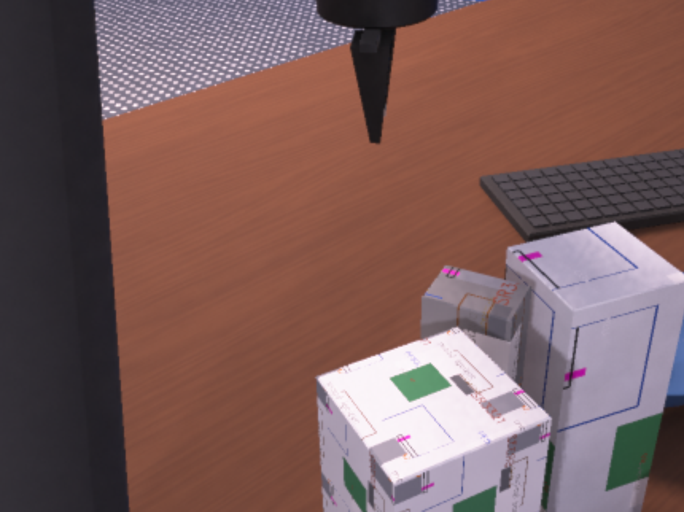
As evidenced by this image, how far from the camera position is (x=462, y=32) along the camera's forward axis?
1.385 meters

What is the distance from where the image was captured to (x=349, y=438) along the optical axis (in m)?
0.355

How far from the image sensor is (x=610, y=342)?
1.439 ft

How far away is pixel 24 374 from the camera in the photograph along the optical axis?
9.42 inches

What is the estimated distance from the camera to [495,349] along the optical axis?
1.382 ft

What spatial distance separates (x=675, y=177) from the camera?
2.952 ft

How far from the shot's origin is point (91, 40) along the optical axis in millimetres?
233

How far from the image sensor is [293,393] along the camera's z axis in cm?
65.6

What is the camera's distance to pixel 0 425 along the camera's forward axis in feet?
0.794
